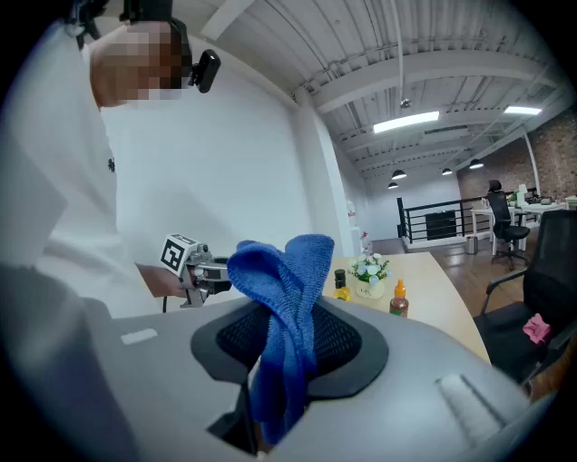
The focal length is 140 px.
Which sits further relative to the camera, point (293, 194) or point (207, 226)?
point (293, 194)

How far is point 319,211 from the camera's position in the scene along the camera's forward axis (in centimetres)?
147.7

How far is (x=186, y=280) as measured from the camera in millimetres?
222

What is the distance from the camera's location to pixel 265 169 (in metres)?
1.002

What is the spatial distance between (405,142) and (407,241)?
3.030 m

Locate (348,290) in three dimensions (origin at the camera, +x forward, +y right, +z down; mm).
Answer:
(361, 174, 175)

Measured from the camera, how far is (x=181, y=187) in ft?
1.791

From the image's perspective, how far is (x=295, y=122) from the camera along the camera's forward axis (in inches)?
57.17

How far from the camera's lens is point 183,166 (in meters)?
0.550

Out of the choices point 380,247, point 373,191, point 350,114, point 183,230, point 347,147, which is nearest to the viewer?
point 183,230

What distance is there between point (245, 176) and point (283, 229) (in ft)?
1.599

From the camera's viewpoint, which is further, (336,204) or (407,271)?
(336,204)

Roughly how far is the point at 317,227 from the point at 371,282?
3.585 ft

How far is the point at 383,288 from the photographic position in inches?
18.52

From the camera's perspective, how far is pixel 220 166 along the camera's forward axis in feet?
2.333

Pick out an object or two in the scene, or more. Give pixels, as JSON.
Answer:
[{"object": "blue cloth", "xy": [285, 298]}]

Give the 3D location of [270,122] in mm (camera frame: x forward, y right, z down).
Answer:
(1108, -175, -1039)

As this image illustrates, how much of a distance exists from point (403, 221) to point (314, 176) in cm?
361.0
